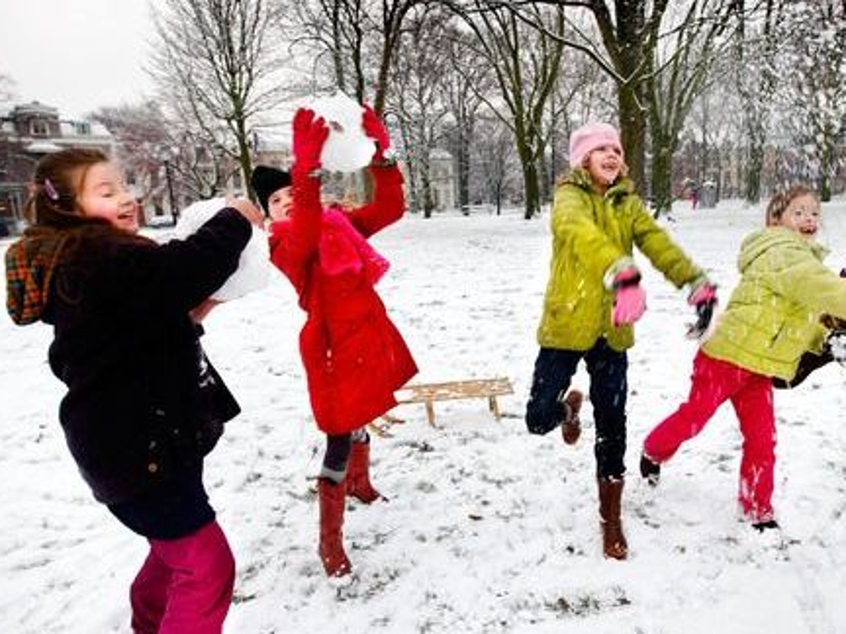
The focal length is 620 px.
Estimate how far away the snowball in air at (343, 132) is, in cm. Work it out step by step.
Edge pixels: (333, 94), (352, 173)
Actual span ≈ 34.1 cm
Apparent span = √((352 - 333)² + (173 - 94)²) = 81 px
Distance from the camera = focal length × actual span / apparent span = 620 × 34.1 / 81 = 261.0 cm
